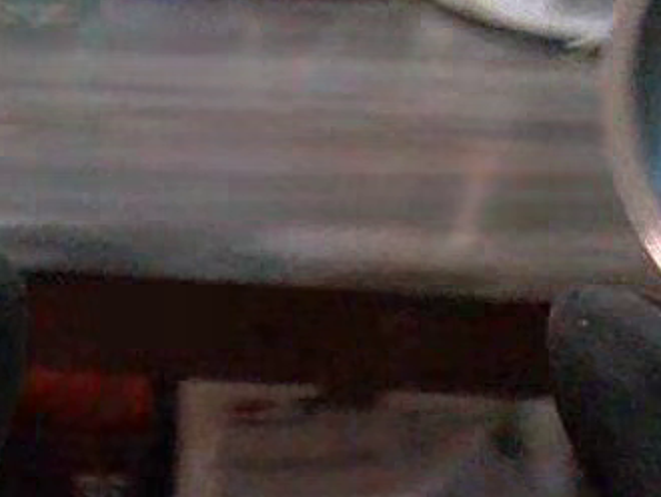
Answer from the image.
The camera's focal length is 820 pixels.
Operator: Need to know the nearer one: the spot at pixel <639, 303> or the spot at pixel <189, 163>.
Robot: spot at pixel <639, 303>
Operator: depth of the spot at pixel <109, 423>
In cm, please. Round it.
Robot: 96
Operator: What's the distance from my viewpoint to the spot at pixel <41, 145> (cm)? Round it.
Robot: 37
